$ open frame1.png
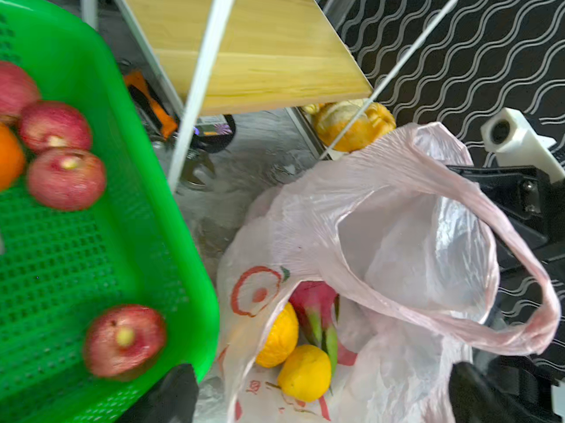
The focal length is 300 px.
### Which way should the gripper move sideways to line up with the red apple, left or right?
left

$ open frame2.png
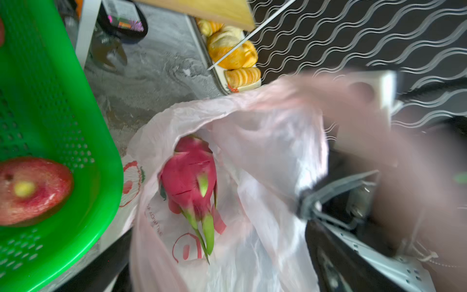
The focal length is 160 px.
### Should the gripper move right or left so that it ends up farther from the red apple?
right

